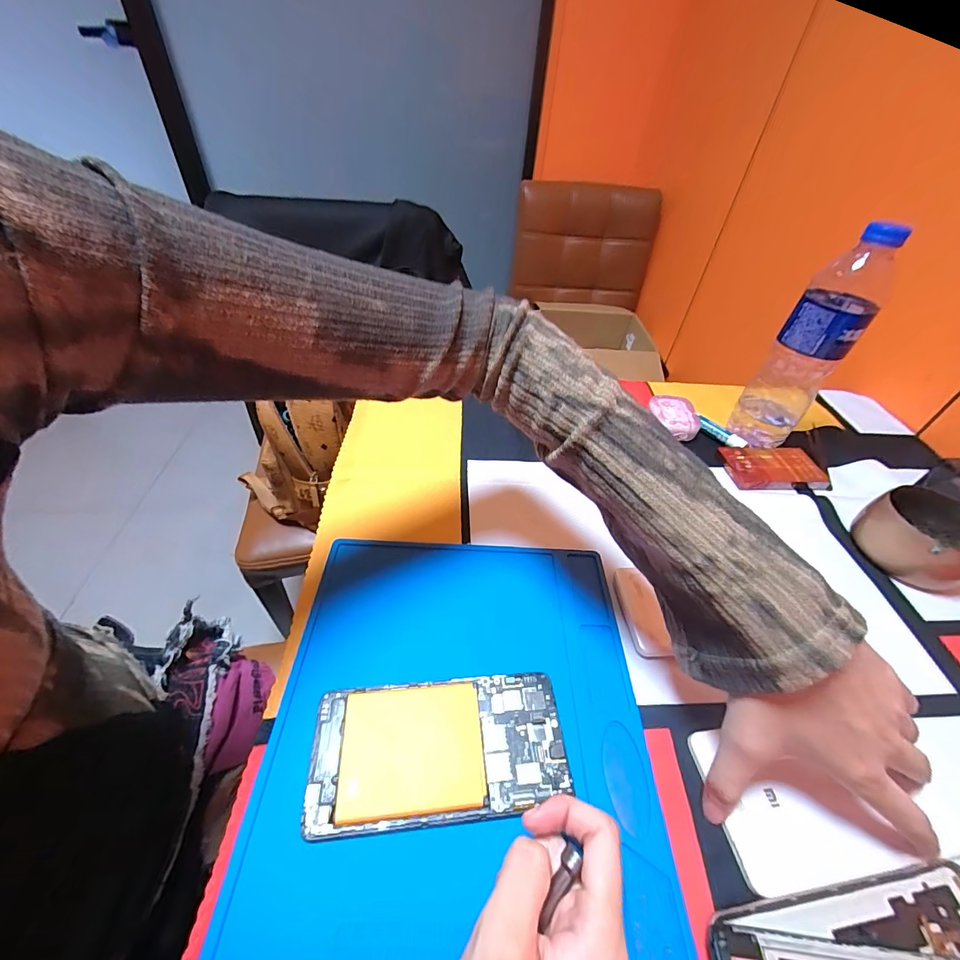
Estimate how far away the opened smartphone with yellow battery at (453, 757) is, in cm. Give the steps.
Endpoints: (308, 771), (563, 738)
True size ≈ 15.3 cm
Size in the image = √((563 - 308)² + (771 - 738)²) = 257 px
Focal length ≈ 410 px
Depth = focal length × true size / size in the image = 410 × 15.3 / 257 = 24.4 cm
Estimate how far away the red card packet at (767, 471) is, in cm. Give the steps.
Endpoints: (726, 471), (825, 472)
True size ≈ 10.9 cm
Size in the image = √((825 - 726)² + (472 - 471)²) = 99 px
Depth = focal length × true size / size in the image = 410 × 10.9 / 99 = 45.1 cm
